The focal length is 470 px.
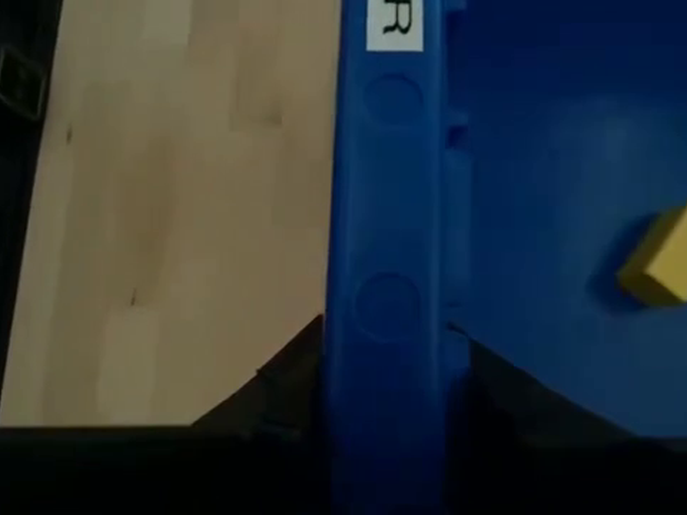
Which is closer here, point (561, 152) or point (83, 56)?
point (561, 152)

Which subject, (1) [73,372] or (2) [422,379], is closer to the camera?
(2) [422,379]

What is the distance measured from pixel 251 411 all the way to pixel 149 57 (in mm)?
410

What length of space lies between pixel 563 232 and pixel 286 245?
192mm

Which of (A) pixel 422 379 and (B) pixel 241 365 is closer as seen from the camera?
(A) pixel 422 379

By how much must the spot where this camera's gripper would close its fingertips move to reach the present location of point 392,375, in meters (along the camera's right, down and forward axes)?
(-0.001, 0.000, -0.036)

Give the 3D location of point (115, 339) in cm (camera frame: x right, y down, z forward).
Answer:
(-17.0, 6.2, 34.3)

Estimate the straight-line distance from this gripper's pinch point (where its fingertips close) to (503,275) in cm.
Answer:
19.7

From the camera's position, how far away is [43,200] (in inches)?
14.43

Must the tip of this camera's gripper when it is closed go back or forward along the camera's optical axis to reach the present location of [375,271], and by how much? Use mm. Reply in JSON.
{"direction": "back", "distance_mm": 33}

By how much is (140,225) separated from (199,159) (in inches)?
2.75

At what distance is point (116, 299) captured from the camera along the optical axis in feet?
1.15

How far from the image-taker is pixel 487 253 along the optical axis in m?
0.29

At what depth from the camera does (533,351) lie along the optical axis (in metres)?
0.28

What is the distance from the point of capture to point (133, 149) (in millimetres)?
375

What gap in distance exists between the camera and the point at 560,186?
0.29 meters

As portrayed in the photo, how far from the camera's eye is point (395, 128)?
8.2cm

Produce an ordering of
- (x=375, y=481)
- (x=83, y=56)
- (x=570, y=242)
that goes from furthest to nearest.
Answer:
1. (x=83, y=56)
2. (x=570, y=242)
3. (x=375, y=481)

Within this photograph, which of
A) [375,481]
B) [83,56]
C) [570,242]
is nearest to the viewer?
[375,481]

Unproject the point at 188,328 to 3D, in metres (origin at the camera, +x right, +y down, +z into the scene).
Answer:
(-0.116, 0.053, 0.344)

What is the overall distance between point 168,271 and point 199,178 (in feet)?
0.26

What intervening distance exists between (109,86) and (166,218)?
13.0 centimetres

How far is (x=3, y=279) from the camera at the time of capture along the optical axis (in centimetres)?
35.4

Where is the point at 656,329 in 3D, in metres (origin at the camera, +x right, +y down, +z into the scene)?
(0.190, 0.044, 0.283)

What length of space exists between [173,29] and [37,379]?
0.30 m

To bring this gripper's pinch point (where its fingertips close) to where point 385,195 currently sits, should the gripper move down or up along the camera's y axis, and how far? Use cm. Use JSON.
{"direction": "up", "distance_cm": 2.9}

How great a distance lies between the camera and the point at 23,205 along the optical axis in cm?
36.6
